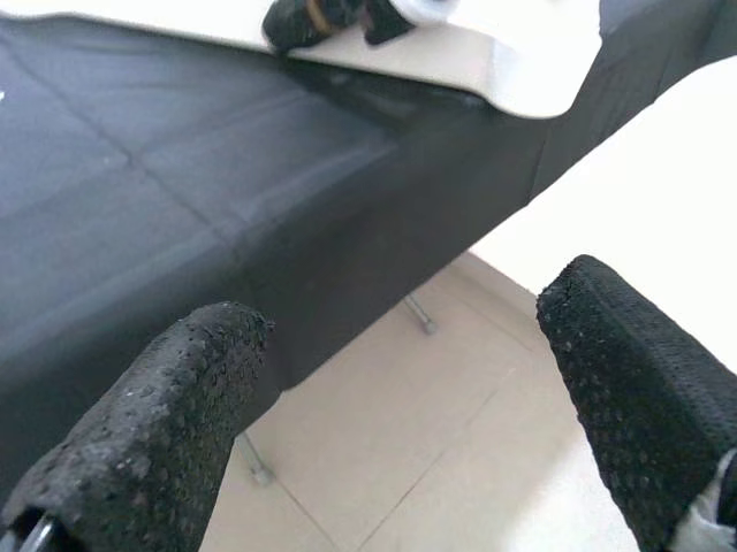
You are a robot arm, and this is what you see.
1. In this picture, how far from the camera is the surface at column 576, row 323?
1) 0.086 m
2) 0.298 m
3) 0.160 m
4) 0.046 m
1
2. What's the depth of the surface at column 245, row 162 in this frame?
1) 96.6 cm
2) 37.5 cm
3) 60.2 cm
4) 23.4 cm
4
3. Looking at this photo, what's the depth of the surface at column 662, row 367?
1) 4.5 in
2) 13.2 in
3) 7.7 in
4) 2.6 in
4
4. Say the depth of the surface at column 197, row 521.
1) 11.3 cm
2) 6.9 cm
2
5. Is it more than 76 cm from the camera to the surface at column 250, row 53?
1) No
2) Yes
1
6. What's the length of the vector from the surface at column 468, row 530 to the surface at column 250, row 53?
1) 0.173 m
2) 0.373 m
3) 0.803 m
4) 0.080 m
3
